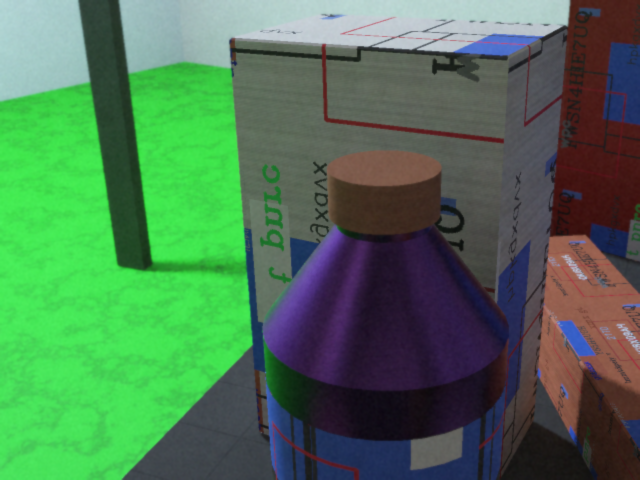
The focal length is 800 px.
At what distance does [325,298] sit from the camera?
208 mm

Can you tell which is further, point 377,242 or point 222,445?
point 222,445

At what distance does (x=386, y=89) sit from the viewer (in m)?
0.262

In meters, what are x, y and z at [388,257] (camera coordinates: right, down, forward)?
(0.017, 0.004, 0.204)

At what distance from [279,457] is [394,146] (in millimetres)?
108

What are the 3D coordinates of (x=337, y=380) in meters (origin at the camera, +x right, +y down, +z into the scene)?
(0.004, 0.035, 0.200)

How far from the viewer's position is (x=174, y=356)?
5.269 ft

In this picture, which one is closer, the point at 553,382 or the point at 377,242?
the point at 377,242

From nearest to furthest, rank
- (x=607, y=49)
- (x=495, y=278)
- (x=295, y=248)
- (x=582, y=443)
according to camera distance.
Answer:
(x=495, y=278)
(x=295, y=248)
(x=582, y=443)
(x=607, y=49)

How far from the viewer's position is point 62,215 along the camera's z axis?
7.740 ft

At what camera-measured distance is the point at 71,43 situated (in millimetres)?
4001

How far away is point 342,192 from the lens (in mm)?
203

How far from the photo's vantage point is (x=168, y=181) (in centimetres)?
261.4

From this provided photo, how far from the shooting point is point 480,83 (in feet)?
0.803

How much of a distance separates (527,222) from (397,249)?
10.1 cm

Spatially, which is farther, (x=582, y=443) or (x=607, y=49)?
(x=607, y=49)

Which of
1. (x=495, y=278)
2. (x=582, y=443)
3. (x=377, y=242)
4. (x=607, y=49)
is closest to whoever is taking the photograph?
(x=377, y=242)

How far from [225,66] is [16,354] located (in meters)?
2.975

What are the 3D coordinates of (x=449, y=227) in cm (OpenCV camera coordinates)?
(4.3, -0.4, 26.8)

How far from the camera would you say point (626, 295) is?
0.380 m

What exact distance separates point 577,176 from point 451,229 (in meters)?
0.277

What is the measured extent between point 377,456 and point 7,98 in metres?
3.976
